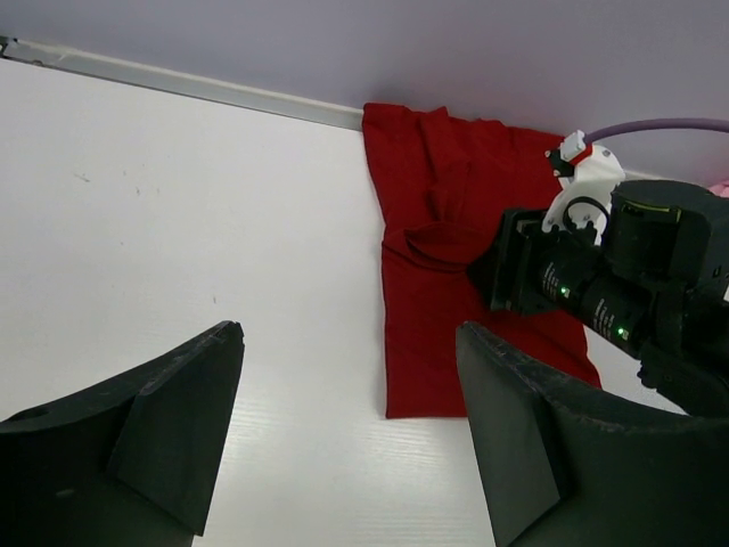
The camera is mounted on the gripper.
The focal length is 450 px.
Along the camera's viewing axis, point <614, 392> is 0.49 m out.
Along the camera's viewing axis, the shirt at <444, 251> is 0.49 m out.
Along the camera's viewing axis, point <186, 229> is 0.45 m out.
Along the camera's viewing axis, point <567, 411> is 0.07 m out.
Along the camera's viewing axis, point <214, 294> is 0.43 m out.
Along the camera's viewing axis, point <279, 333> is 0.43 m out.
